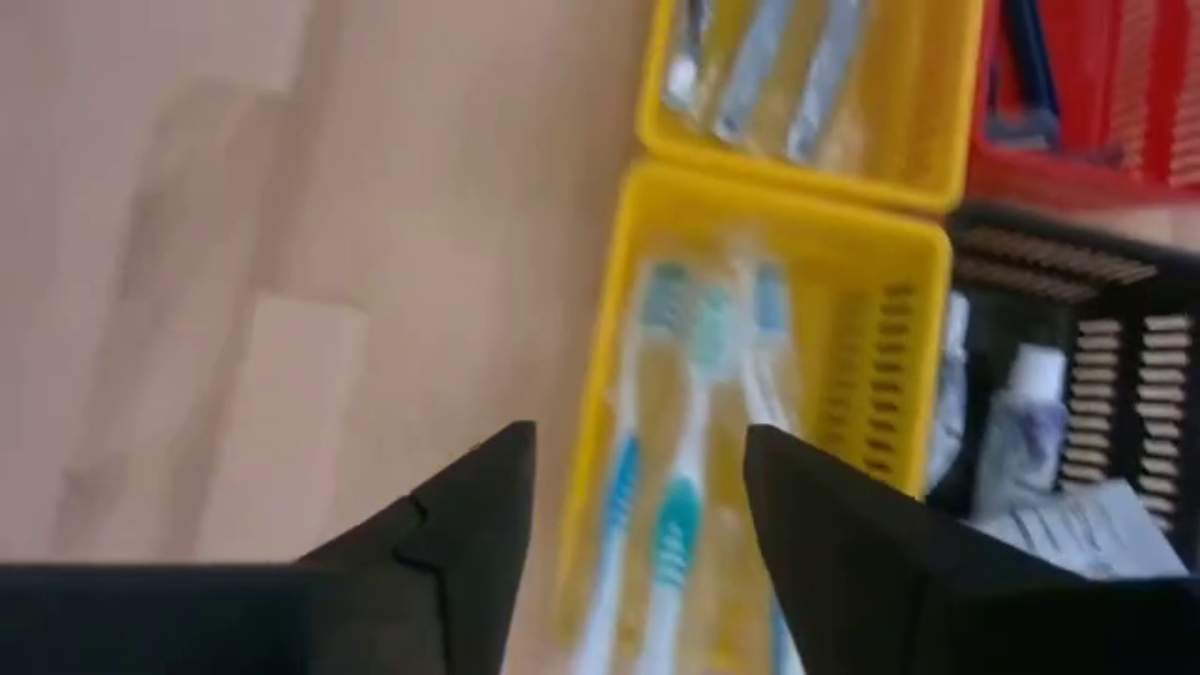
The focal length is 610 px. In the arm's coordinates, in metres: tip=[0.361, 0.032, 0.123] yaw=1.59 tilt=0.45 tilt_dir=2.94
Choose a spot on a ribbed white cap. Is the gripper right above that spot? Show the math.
Ribbed white cap: at (1039, 368)
Spot straight below the gripper: (602, 422)
Gap right in the image ≈ 0.177 m
Gap up in the image ≈ 0.019 m
Image right, in the arm's axes = (cos(yaw), sin(yaw)) = (cos(1.59), sin(1.59)) = (-0.019, 1.000)
Image up, in the arm's axes = (-sin(yaw), cos(yaw)) = (-1.000, -0.019)
Move = gap right · image right + gap up · image up = 0.177 · (-0.019, 1.000) + 0.019 · (-1.000, -0.019) = (-0.022, 0.177) m
Target = tip + move = (0.361, 0.032) + (-0.022, 0.177) = (0.339, 0.209) m
Distance to move = √((-0.022)² + 0.177²) = 0.178 m
Lined up (within 0.02 m)? 0.178 ≥ 0.02, so no
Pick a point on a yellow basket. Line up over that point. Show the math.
Yellow basket: at (910, 87)
Spot straight below the gripper: (602, 422)
Gap right in the image ≈ 0.122 m
Gap up in the image ≈ 0.128 m
Image right, in the arm's axes = (cos(yaw), sin(yaw)) = (cos(1.59), sin(1.59)) = (-0.019, 1.000)
Image up, in the arm's axes = (-sin(yaw), cos(yaw)) = (-1.000, -0.019)
Move = gap right · image right + gap up · image up = 0.122 · (-0.019, 1.000) + 0.128 · (-1.000, -0.019) = (-0.130, 0.120) m
Target = tip + move = (0.361, 0.032) + (-0.130, 0.120) = (0.231, 0.152) m
Distance to move = √((-0.130)² + 0.120²) = 0.177 m
Lined up before the move (within 0.02 m)? 0.177 ≥ 0.02, so no
